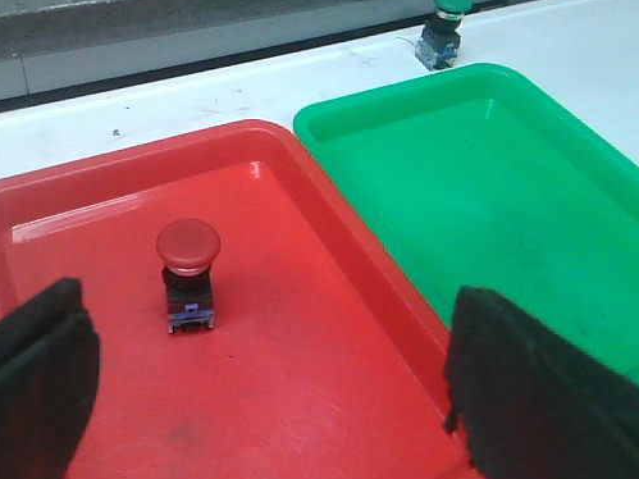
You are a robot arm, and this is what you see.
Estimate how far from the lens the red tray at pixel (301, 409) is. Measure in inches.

15.2

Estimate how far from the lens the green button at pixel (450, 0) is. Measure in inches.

25.2

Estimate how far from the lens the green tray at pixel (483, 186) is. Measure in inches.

21.7

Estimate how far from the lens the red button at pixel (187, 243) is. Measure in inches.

14.8

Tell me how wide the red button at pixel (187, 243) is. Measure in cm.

3.7

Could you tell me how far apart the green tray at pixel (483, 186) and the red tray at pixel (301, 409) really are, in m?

0.270

